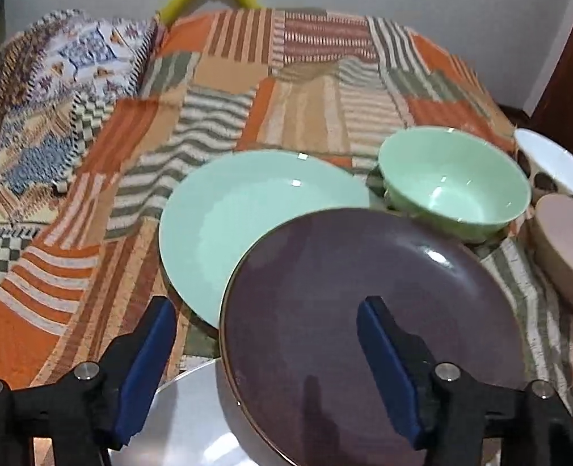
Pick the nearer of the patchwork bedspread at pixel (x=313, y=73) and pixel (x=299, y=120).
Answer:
pixel (x=299, y=120)
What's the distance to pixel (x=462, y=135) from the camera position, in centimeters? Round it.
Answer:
32 cm
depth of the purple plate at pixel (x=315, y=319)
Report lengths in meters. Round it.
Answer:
0.20 m
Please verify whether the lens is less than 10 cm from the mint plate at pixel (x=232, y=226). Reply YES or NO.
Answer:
NO
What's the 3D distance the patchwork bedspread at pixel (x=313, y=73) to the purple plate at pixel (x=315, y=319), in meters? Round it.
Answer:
0.40 m
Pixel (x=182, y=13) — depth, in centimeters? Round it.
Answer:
115 cm
